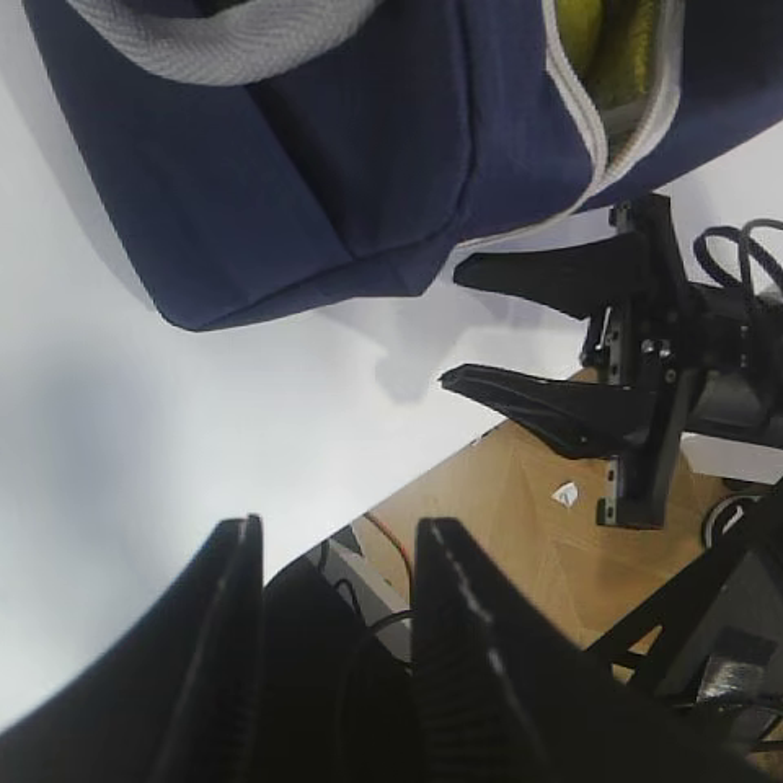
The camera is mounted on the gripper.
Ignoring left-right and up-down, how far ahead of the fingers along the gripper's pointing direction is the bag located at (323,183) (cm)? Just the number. 11
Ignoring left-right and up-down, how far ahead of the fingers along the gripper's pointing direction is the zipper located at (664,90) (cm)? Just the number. 14
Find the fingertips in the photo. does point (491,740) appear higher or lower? lower
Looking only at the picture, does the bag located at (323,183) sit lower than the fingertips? no
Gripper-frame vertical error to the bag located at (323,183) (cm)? up by 4
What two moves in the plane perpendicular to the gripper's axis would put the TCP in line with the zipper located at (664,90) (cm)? right by 9 and up by 6
